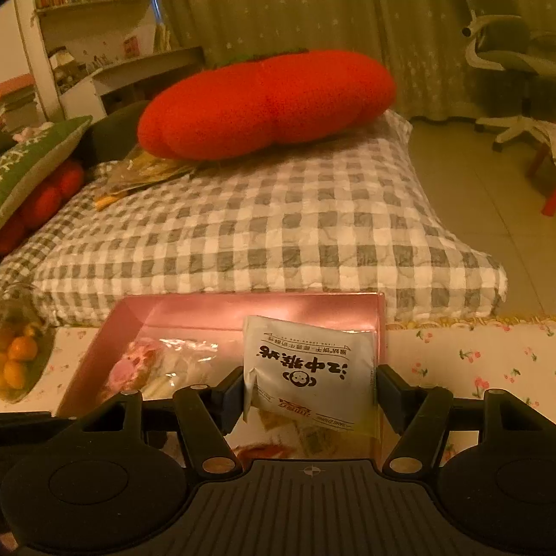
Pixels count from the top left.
The width across the white packet at (308, 373) works out to 2.1 inches.
Of the red cushion at (239, 109) and the white packet at (308, 373), the camera is closer to the white packet.
